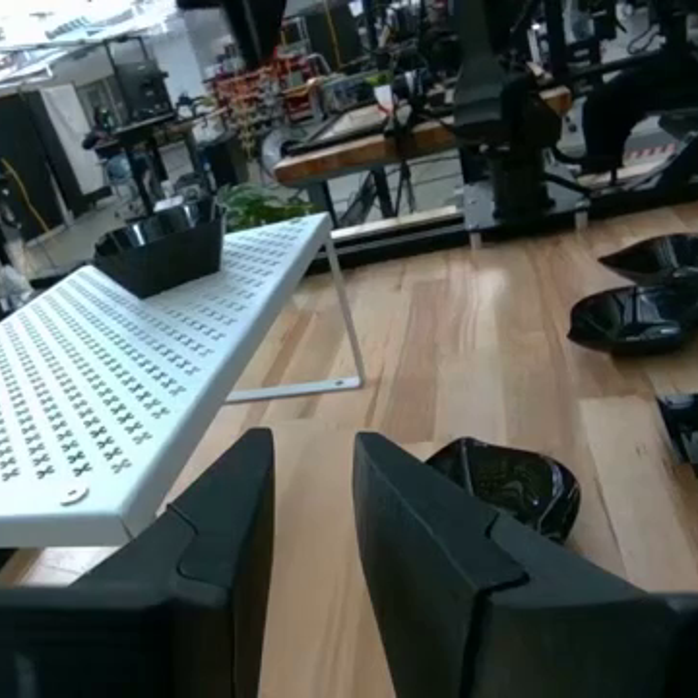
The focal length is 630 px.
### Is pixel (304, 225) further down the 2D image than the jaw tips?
No.

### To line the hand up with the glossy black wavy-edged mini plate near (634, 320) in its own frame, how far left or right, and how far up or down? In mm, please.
Shift 240 millimeters to the right and 68 millimeters down.

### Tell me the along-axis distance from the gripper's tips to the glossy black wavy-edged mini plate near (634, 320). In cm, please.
Looks like 31.2 centimeters.

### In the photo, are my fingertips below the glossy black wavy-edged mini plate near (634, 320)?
Yes.

